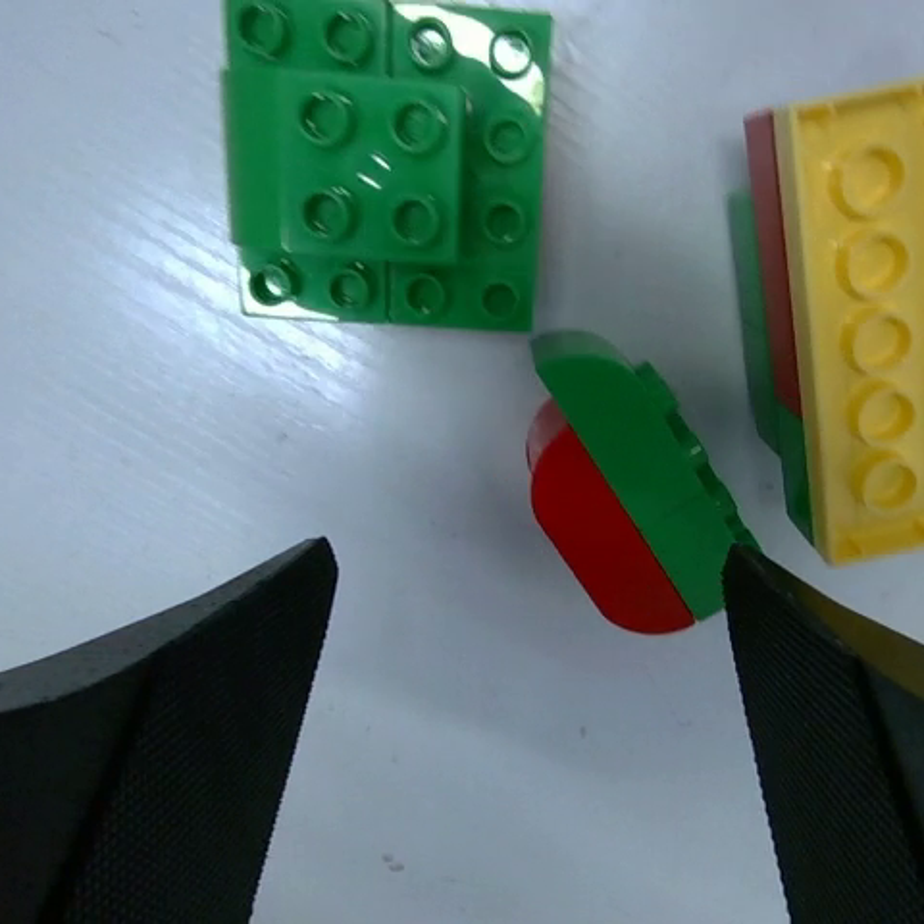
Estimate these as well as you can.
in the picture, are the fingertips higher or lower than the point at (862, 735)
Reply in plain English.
In the picture, the fingertips appear higher than the point at (862, 735).
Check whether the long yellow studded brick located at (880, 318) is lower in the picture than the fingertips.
No.
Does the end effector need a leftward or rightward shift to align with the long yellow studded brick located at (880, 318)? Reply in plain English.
In this image, the long yellow studded brick located at (880, 318) sits on the gripper's right.
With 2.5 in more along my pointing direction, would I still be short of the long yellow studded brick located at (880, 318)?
No.
